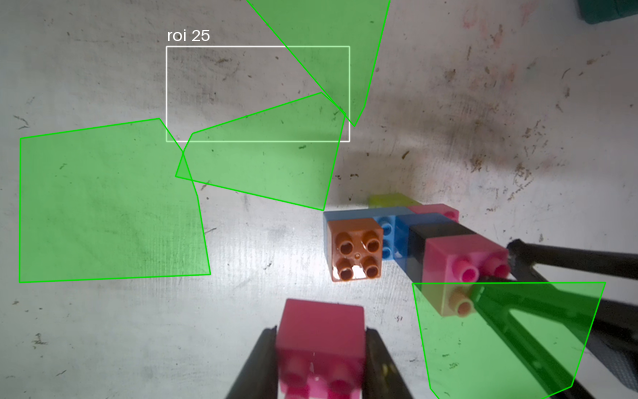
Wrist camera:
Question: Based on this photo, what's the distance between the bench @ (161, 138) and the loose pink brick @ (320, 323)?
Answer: 0.179 m.

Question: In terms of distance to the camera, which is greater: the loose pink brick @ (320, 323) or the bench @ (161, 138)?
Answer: The bench.

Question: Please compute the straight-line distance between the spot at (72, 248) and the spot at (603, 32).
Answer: 0.485 m.

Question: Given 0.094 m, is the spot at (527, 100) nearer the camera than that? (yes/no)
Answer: No.

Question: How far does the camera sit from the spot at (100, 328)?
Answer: 0.216 m.

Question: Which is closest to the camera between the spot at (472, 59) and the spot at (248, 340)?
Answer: The spot at (472, 59).

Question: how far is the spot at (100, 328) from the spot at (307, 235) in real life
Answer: 0.203 m.

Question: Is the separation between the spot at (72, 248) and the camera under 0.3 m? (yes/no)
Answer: Yes.

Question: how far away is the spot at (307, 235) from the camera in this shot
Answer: 0.221 m.

